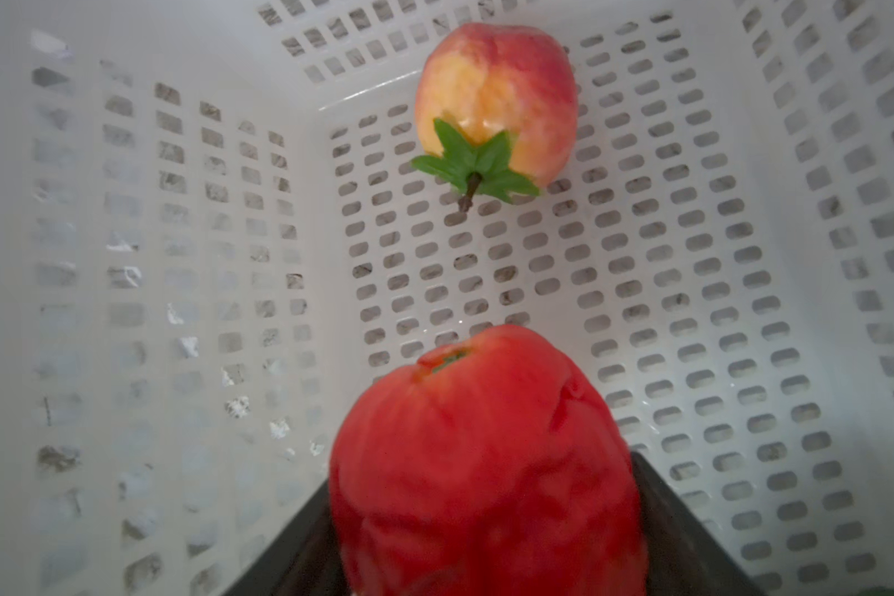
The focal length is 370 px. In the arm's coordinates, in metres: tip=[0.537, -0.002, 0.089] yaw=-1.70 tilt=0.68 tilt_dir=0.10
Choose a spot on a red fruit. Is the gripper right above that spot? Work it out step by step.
Red fruit: at (488, 448)
Where the gripper would land: (490, 471)
Error right in the picture ~ 0.006 m
Error up in the picture ~ 0.015 m
Picture right, in the arm's axes = (cos(yaw), sin(yaw)) = (cos(-1.70), sin(-1.70)) = (-0.129, -0.992)
Picture up, in the arm's axes = (-sin(yaw), cos(yaw)) = (0.992, -0.129)
Move = error right * picture right + error up * picture up = 0.006 * (-0.129, -0.992) + 0.015 * (0.992, -0.129) = (0.014, -0.008) m
New position = tip + move = (0.537, -0.002) + (0.014, -0.008) = (0.551, -0.010) m
Length of the move = sqrt(0.014**2 + (-0.008)**2) = 0.016 m
Lined up (within 0.02 m)? 0.016 < 0.02, so yes
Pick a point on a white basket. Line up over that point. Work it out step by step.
White basket: at (835, 219)
Where the gripper would land: (490, 471)
Error right in the picture ~ 0.113 m
Error up in the picture ~ 0.068 m
Picture right, in the arm's axes = (cos(yaw), sin(yaw)) = (cos(-1.70), sin(-1.70)) = (-0.129, -0.992)
Picture up, in the arm's axes = (-sin(yaw), cos(yaw)) = (0.992, -0.129)
Move = error right * picture right + error up * picture up = 0.113 * (-0.129, -0.992) + 0.068 * (0.992, -0.129) = (0.053, -0.121) m
New position = tip + move = (0.537, -0.002) + (0.053, -0.121) = (0.590, -0.123) m
Length of the move = sqrt(0.053**2 + (-0.121)**2) = 0.132 m
Lined up already (within 0.02 m)? 0.132 >= 0.02, so no
